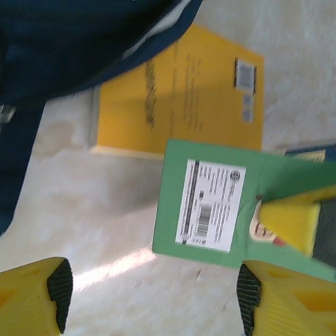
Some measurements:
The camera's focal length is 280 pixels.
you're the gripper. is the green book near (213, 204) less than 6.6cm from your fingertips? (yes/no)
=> No
